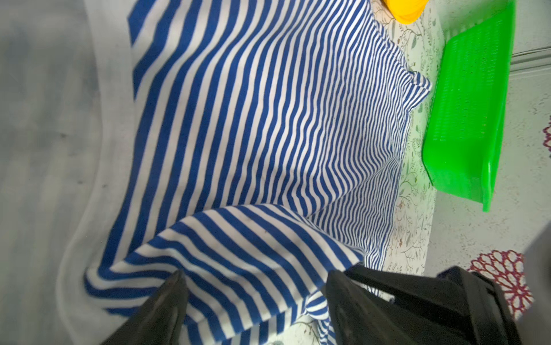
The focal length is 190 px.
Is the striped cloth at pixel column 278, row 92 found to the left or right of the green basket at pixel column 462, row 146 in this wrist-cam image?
Left
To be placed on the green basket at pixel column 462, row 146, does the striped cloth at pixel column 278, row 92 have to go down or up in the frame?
Down
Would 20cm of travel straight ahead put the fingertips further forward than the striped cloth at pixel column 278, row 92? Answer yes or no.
Yes
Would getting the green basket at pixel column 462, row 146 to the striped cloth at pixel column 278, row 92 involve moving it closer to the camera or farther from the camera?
Closer
